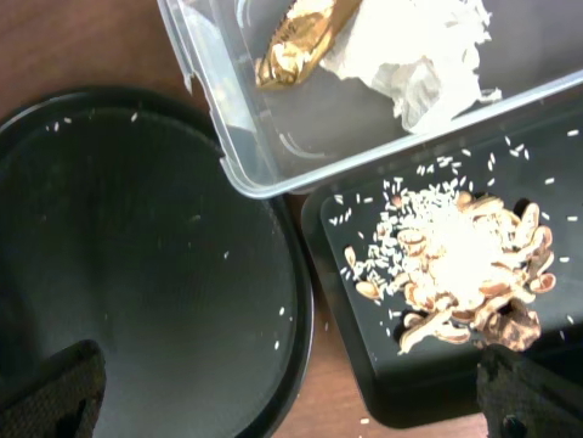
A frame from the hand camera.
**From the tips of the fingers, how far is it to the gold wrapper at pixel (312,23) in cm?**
25.4

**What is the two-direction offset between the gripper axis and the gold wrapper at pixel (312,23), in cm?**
right 1.5 and up 8.1

